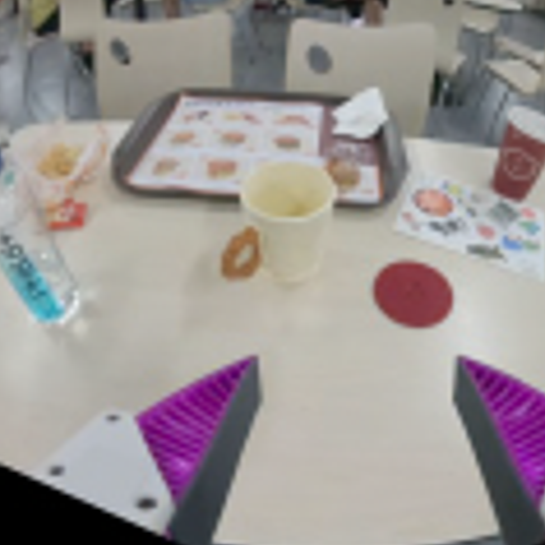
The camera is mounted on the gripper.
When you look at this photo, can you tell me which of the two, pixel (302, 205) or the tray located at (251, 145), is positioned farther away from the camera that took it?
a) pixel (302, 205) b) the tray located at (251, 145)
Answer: b
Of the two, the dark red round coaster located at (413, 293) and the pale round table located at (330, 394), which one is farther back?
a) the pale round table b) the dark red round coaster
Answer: b
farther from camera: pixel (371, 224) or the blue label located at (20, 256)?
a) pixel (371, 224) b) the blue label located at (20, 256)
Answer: a
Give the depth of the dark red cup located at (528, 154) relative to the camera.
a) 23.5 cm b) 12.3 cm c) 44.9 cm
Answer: c
